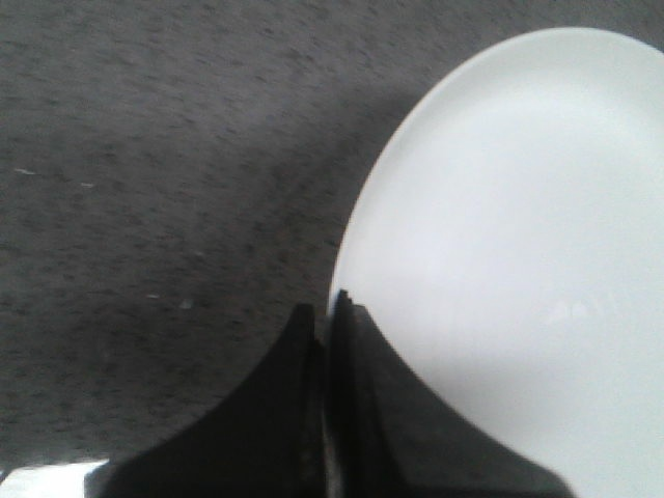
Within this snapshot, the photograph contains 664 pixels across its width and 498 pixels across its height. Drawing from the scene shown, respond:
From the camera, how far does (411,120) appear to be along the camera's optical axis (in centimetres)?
16.5

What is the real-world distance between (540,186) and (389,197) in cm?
6.0

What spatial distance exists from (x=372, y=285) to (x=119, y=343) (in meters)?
0.105

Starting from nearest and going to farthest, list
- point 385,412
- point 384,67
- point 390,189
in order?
point 385,412 < point 390,189 < point 384,67

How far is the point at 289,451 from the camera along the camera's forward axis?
0.203 feet

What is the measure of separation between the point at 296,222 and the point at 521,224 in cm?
9.7

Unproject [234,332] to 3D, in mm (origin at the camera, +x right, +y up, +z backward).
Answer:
(-41, -45, -214)

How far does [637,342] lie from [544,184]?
0.074 metres

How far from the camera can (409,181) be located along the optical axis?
0.172 metres

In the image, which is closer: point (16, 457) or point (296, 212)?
point (16, 457)

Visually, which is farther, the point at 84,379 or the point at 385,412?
the point at 84,379

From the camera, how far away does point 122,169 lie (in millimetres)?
214

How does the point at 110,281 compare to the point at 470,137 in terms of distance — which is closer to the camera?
the point at 470,137

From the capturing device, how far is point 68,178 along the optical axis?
0.680 ft

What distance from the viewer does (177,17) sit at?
0.775 feet

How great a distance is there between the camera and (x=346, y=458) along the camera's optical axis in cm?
8.8

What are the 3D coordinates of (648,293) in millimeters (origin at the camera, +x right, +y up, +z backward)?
(123, -26, -199)

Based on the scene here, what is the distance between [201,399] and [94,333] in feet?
0.160

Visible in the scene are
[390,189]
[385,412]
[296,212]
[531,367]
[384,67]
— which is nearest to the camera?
[385,412]

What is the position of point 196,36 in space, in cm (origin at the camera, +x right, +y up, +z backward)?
(-6.3, 8.7, -23.7)

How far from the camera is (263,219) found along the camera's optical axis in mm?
227

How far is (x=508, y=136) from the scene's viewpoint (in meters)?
0.185

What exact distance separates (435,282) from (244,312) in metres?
0.085
